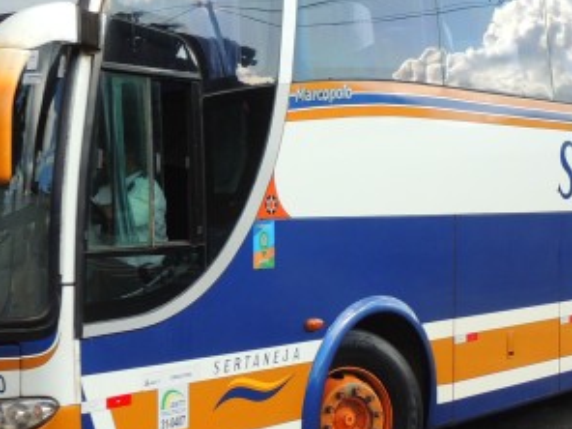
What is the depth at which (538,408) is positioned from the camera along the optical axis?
374 inches

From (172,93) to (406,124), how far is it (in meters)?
1.87

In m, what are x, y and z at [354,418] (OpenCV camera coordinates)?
(0.38, 1.13, 6.33)

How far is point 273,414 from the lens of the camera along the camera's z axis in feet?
18.4

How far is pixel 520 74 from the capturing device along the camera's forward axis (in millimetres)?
7725

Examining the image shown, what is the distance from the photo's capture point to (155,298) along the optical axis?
4985 millimetres

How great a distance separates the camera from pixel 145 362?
4.91m

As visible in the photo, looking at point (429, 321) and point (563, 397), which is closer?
point (429, 321)

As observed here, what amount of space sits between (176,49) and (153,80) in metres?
0.22

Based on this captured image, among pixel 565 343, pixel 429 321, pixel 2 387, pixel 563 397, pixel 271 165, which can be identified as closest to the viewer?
pixel 2 387

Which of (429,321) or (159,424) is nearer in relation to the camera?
(159,424)

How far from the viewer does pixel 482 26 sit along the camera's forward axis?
7.40 m

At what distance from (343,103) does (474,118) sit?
140 cm

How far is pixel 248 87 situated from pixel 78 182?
3.99 feet

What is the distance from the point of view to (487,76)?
7363 millimetres

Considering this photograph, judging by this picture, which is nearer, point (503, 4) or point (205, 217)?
point (205, 217)

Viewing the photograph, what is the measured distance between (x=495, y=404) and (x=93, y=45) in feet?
13.1

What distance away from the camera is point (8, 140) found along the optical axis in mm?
3933

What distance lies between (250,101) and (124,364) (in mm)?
1481

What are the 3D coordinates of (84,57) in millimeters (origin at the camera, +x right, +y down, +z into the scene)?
(-856, -667, 4686)

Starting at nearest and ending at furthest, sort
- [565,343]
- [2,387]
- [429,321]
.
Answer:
1. [2,387]
2. [429,321]
3. [565,343]

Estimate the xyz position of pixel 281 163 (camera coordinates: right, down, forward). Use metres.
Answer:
(-0.02, -0.26, 5.66)

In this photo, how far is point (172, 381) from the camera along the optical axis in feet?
16.6
